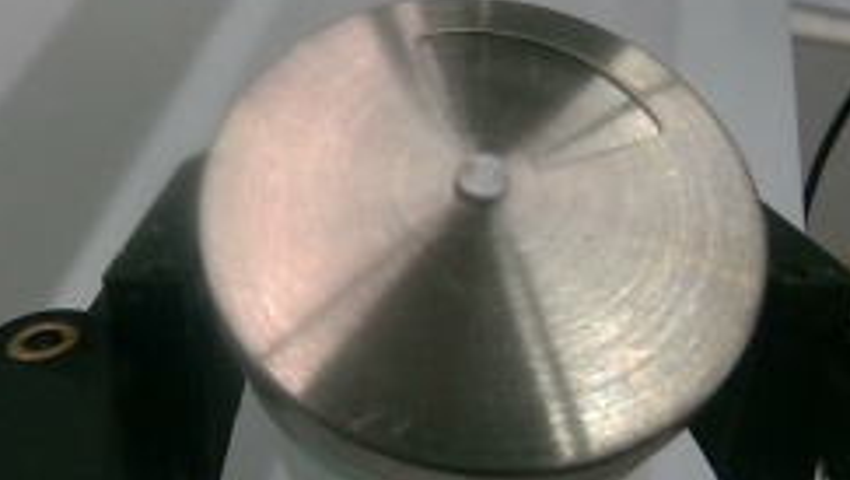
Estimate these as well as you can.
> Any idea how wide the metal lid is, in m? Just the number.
0.054
